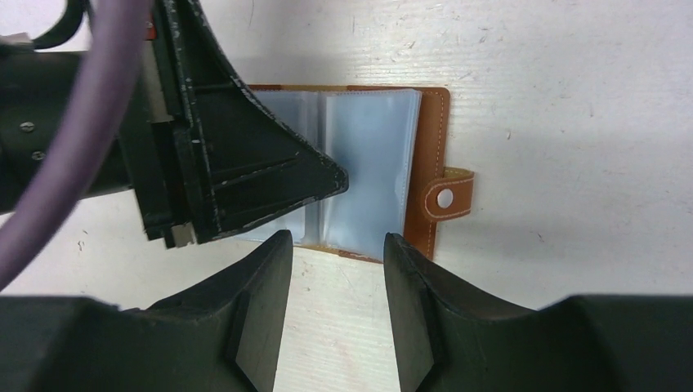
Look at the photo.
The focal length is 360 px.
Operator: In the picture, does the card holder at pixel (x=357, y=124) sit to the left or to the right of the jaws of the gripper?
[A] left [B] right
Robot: B
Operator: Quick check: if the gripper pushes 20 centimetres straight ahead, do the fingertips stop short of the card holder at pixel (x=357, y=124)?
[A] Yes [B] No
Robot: B
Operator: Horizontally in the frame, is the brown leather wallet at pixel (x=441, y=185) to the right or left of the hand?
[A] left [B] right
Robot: B
